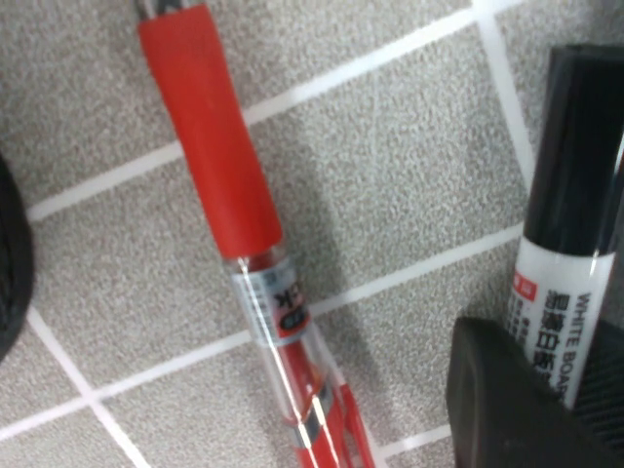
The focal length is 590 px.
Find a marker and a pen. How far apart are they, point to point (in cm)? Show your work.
Marker: at (566, 253), depth ≈ 9.1 cm
Pen: at (180, 43), depth ≈ 8.7 cm
Gap across the image ≈ 6.6 cm
Depth gap = 9.1 - 8.7 = 0.4 cm
Straight-line distance = sqrt(gap across the image^2 + depth gap^2) = sqrt(6.6^2 + 0.4^2) = 6.6 cm
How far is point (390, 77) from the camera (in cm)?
9.8
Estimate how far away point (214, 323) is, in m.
0.12
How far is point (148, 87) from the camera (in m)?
0.10
